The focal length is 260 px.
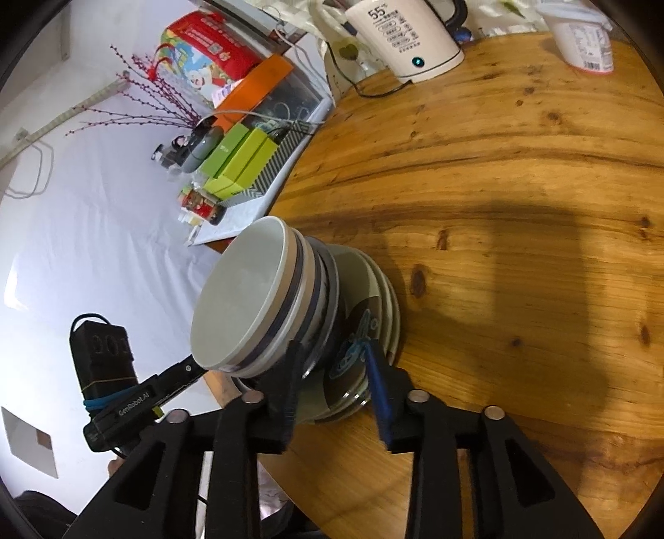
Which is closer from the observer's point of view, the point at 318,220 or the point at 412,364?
the point at 412,364

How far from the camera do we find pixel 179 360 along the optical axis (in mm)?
1057

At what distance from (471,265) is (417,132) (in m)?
0.198

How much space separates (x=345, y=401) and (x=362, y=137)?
1.166 feet

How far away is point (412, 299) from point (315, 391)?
0.318 ft

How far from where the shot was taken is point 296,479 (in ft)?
0.569

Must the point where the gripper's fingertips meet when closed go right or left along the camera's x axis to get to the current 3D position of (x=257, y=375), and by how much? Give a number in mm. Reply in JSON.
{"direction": "left", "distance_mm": 46}

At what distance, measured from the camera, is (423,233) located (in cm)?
20.0

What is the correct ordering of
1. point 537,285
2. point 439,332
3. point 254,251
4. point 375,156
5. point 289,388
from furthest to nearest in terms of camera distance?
point 375,156
point 254,251
point 439,332
point 537,285
point 289,388

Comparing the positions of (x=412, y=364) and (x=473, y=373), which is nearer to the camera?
(x=473, y=373)

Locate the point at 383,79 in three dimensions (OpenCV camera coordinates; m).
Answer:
(0.113, -0.440, 0.419)

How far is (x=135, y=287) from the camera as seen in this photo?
891 millimetres

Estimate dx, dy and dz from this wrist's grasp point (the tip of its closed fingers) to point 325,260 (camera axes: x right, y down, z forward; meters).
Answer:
(-0.005, -0.050, 0.030)

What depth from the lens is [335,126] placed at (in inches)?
17.20

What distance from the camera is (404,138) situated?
273 millimetres

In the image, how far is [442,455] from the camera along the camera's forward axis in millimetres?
49

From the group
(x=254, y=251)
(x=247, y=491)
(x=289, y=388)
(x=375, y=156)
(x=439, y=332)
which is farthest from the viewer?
(x=375, y=156)

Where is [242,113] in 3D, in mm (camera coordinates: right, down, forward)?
(-233, -442, 536)

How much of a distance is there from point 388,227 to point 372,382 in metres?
0.172

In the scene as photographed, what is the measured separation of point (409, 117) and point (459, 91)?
85 mm

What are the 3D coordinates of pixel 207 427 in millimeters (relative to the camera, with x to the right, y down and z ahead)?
(-40, 48, 66)

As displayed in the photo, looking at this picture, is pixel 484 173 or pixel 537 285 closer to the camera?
pixel 537 285

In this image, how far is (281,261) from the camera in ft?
0.420

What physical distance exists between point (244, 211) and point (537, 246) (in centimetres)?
58.8

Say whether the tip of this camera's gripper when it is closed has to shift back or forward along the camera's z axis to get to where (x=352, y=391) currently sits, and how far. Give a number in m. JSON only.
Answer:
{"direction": "forward", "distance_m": 0.020}

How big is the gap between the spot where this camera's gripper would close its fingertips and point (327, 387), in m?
0.049

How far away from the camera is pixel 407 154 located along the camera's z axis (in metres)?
0.256
